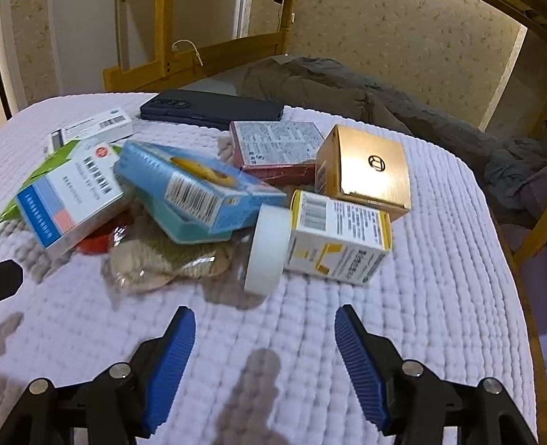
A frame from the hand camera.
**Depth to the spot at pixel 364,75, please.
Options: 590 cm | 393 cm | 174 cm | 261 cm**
174 cm

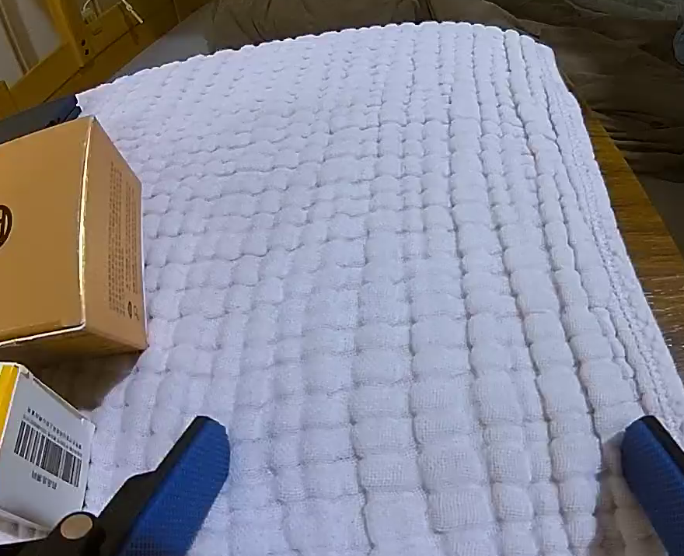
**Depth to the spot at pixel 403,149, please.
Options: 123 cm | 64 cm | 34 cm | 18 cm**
18 cm

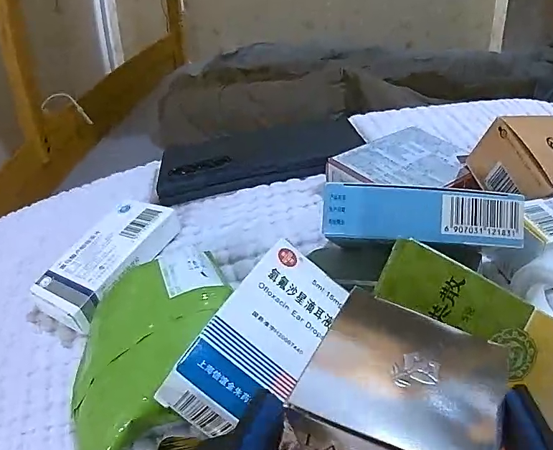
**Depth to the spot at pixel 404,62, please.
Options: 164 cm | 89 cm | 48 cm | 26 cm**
164 cm

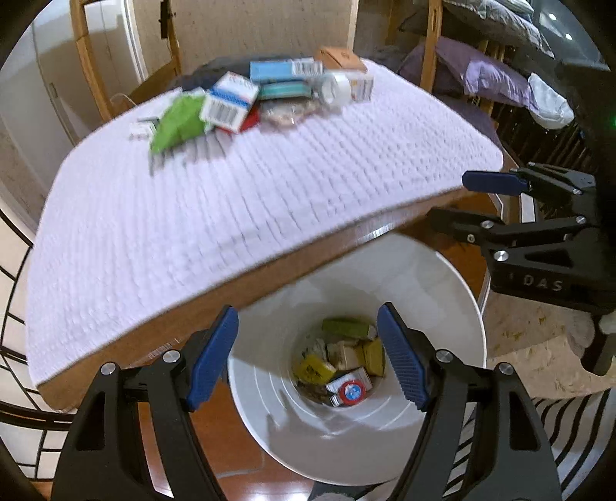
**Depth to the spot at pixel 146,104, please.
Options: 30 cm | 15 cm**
30 cm

